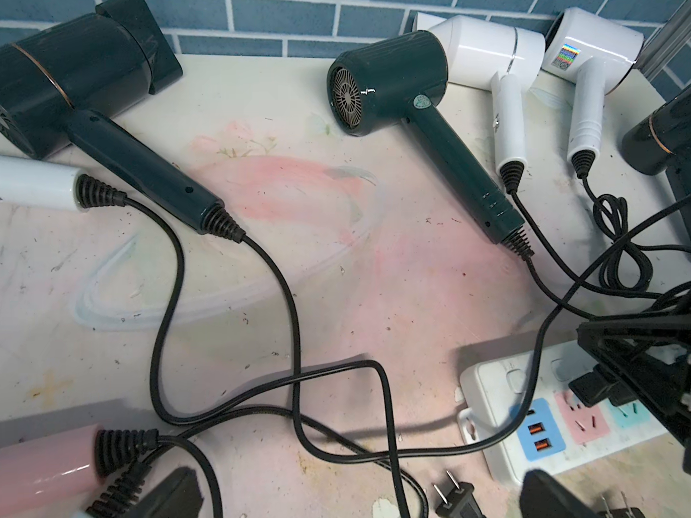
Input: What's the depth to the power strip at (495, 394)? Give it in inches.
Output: 9.1 in
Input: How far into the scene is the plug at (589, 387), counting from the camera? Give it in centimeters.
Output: 20.4 cm
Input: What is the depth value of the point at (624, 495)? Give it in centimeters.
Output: 24.1 cm
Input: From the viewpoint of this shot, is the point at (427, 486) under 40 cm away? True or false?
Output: True
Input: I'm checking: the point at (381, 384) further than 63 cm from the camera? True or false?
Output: False
